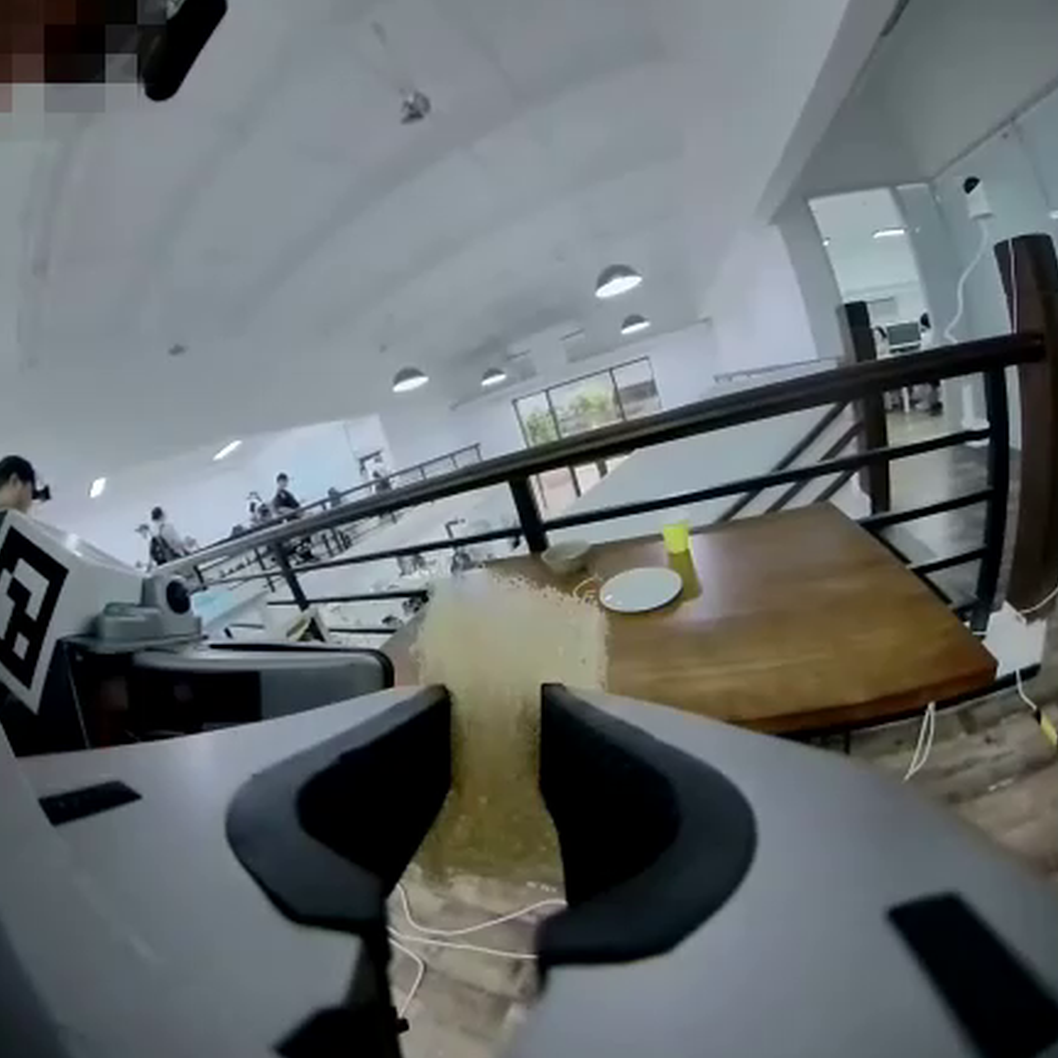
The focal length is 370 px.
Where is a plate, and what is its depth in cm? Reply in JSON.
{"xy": [647, 589], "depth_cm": 67.5}
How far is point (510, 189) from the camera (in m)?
3.280
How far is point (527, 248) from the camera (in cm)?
432.0
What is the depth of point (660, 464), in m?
2.368
